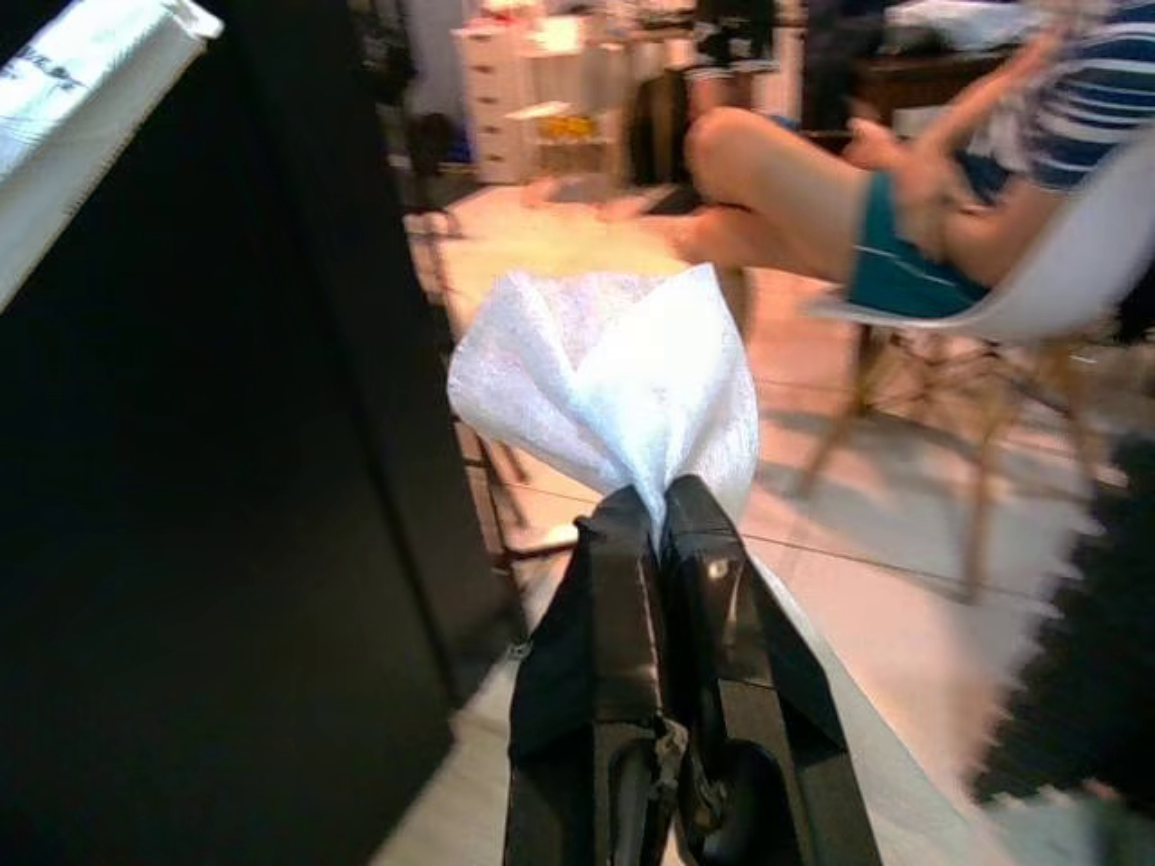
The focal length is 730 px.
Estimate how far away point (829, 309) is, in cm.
109.8
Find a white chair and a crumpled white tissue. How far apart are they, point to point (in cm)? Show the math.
White chair: at (1063, 273), depth ≈ 86.5 cm
Crumpled white tissue: at (603, 388), depth ≈ 10.8 cm
Gap in the image plane ≈ 60.1 cm
Depth gap = 86.5 - 10.8 = 75.7 cm
Straight-line distance = sqrt(gap in the image plane^2 + depth gap^2) = sqrt(60.1^2 + 75.7^2) = 96.7 cm
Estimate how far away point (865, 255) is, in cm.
102.8
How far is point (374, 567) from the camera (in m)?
0.816
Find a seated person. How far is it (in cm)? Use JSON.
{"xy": [847, 199], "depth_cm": 101.4}
